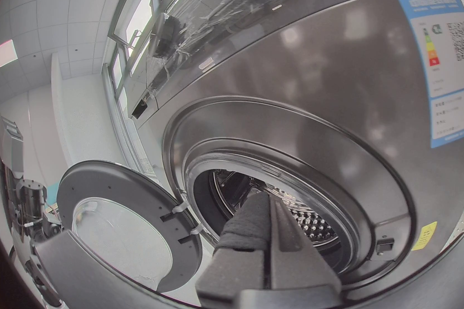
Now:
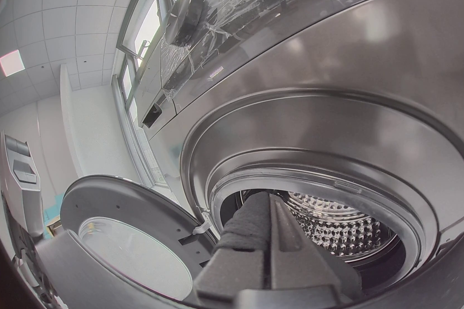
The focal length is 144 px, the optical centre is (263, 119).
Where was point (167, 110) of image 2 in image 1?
[151, 105]
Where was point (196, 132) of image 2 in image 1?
[173, 124]
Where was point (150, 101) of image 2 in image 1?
[138, 97]
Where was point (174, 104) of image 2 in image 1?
[156, 100]
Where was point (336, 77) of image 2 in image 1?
[255, 89]
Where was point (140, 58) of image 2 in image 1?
[131, 47]
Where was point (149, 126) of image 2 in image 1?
[137, 117]
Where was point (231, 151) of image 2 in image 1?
[198, 139]
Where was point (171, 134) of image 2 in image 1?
[155, 125]
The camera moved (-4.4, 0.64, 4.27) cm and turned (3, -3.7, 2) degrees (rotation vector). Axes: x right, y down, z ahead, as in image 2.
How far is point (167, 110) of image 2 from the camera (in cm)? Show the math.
Same point in image 1: (151, 105)
Lens distortion: too large to triangulate
Estimated depth ≈ 18.6 cm
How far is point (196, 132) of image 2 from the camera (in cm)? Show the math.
Same point in image 1: (173, 124)
Lens distortion: too large to triangulate
Estimated depth ≈ 16.8 cm
